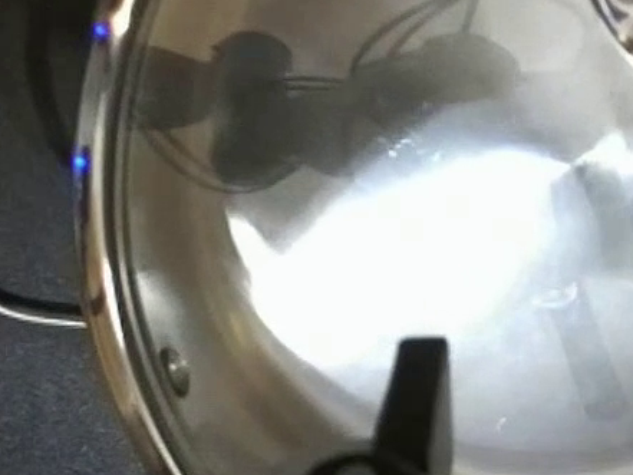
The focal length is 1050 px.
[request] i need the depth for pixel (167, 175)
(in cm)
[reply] Close to 27.6 centimeters.
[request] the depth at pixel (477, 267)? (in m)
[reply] It's about 0.341 meters away.
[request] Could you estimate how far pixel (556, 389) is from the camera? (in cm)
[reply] I'd estimate 34.6 centimeters.
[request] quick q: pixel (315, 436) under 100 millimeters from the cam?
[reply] nope
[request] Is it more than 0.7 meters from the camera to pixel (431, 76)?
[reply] nope
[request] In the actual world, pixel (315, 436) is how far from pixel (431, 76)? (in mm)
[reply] Just about 118 millimeters.
